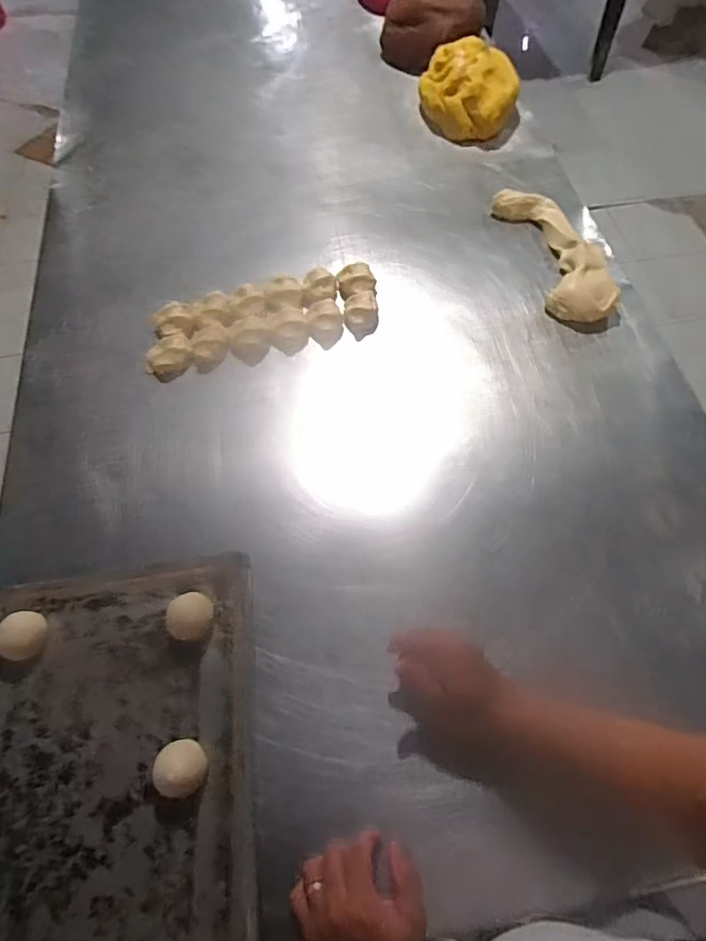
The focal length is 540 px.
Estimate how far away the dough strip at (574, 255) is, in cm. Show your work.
Endpoints: (516, 190), (594, 327)
Real span ~ 24.8 cm
Span in the image = sqrt((594 - 516)**2 + (327 - 190)**2) = 158 px
Distance from the camera = focal length * real span / span in the image = 540 * 24.8 / 158 = 84.8 cm
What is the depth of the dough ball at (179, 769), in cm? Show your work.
Endpoints: (179, 739), (179, 799)
Real span ~ 6.0 cm
Span in the image = 799 - 739 = 60 px
Distance from the camera = focal length * real span / span in the image = 540 * 6.0 / 60 = 54.0 cm
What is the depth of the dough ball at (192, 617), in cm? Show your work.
Endpoints: (190, 591), (190, 642)
Real span ~ 5.8 cm
Span in the image = 642 - 591 = 51 px
Distance from the camera = focal length * real span / span in the image = 540 * 5.8 / 51 = 61.4 cm
